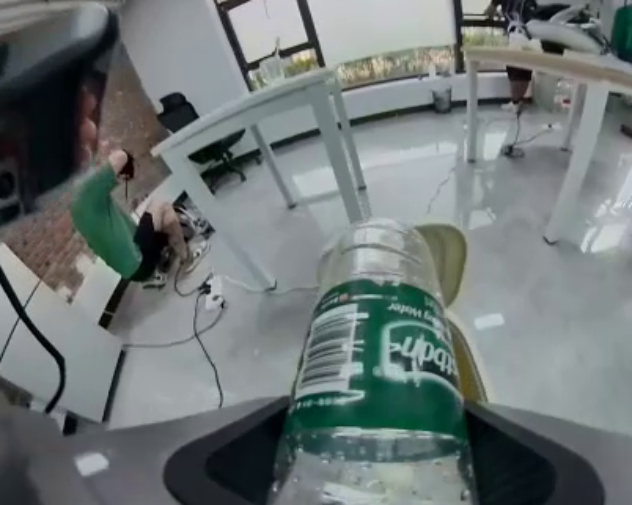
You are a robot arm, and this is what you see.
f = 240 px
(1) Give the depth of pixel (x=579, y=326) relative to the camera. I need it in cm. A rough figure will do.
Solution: It's roughly 45 centimeters from the lens.
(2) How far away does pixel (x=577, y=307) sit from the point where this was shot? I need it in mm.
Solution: About 491 millimeters from the camera.
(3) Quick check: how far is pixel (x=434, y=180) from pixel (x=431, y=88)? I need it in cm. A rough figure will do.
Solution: About 180 centimeters, straight-line.
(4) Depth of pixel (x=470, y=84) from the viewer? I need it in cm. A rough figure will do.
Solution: About 105 centimeters from the camera.
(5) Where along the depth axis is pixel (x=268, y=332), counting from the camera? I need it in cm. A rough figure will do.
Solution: About 95 centimeters from the camera.
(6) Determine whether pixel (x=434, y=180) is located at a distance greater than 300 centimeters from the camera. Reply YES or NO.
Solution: NO.
